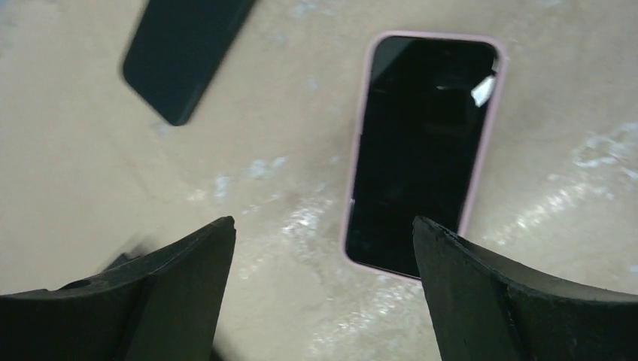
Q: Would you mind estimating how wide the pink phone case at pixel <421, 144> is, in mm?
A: The pink phone case at pixel <421, 144>: about 77 millimeters.
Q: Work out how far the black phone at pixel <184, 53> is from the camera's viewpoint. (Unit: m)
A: 0.232 meters.
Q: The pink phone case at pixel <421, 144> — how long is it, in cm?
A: Estimated 14.9 centimeters.
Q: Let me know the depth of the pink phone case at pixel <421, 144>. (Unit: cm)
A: Depth: 19.5 centimeters.
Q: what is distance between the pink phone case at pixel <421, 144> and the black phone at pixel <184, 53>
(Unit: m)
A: roughly 0.177 meters
